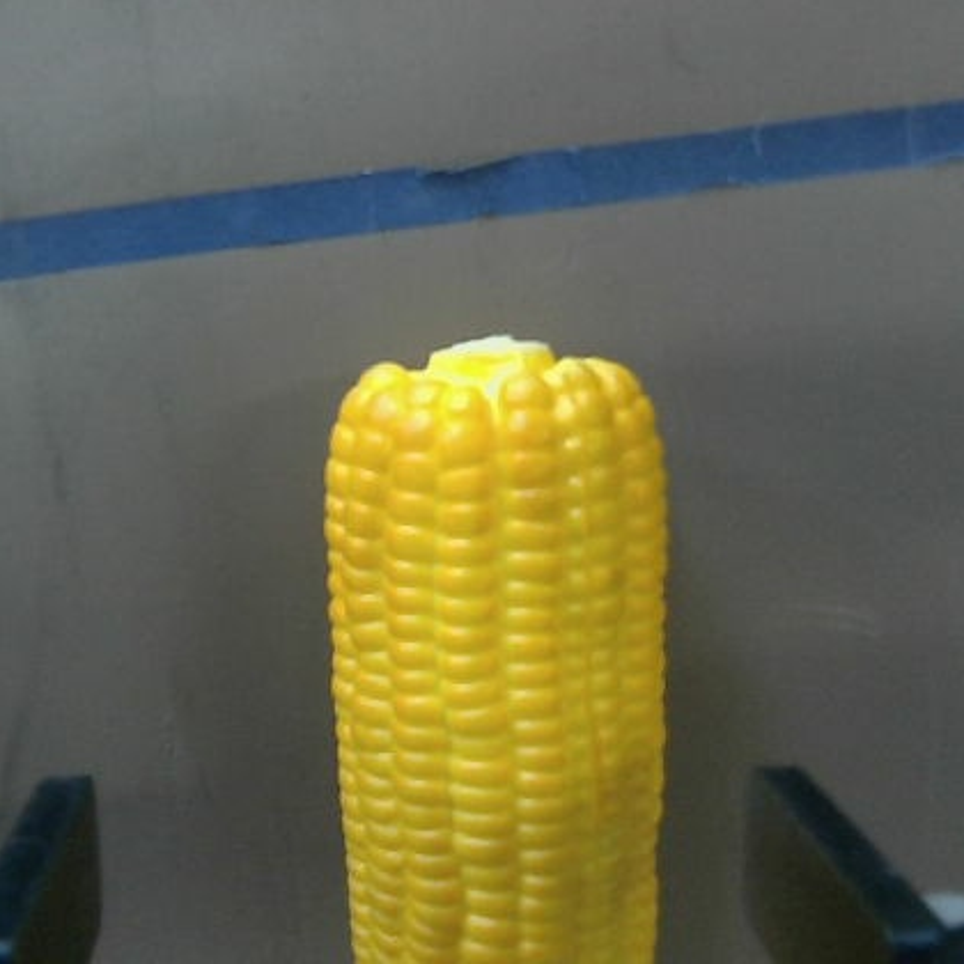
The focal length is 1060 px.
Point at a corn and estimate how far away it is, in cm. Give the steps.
Pixel: (494, 503)
Opposite edges: (333, 650), (662, 650)
Size in pixels = 662 - 333 = 329 px
Actual size ≈ 4.9 cm
Depth = focal length × actual size / size in pixels = 1060 × 4.9 / 329 = 15.8 cm
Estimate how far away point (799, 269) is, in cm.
18.1
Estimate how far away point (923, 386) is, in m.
0.183
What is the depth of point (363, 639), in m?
0.156
